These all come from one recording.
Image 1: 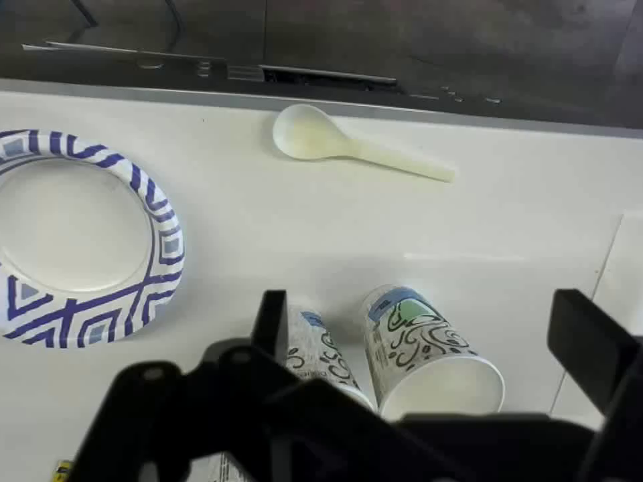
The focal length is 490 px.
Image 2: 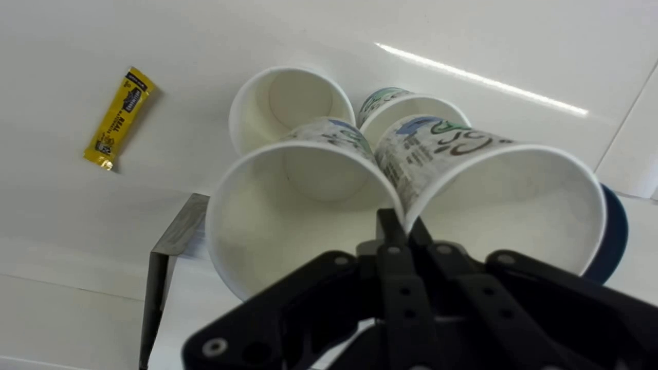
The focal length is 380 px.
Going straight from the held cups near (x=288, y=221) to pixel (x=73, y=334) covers 32.0 cm.
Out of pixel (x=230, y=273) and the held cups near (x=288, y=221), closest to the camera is pixel (x=230, y=273).
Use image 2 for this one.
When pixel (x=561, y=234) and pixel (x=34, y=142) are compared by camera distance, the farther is pixel (x=34, y=142).
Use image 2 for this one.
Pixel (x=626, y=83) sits 36.5 cm from the camera.
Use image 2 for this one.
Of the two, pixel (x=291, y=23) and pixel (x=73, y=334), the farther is pixel (x=73, y=334).
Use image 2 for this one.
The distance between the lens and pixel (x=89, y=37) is 33.7 cm.
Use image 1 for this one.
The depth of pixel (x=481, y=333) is 45.1 cm.
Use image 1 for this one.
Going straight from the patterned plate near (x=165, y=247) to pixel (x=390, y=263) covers 17.5 cm.
